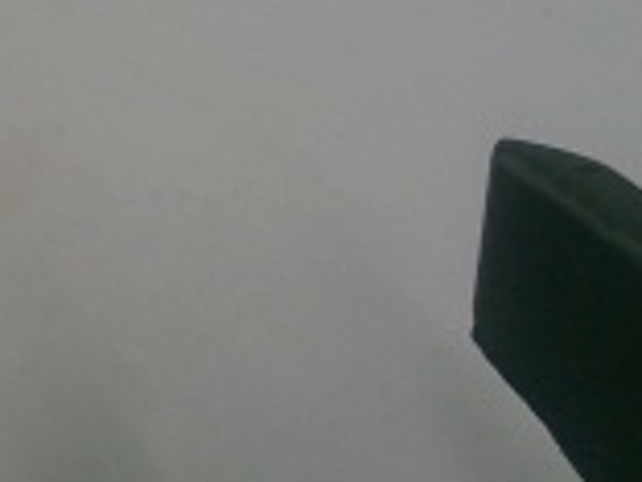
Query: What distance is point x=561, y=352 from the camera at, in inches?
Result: 3.8 inches
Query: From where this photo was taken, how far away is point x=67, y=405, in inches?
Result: 5.9 inches
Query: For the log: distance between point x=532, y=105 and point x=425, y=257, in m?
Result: 0.055 metres
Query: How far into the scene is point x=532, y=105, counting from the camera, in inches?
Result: 8.5 inches
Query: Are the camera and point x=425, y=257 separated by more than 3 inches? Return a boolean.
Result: true
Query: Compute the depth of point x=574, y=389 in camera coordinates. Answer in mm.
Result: 95 millimetres
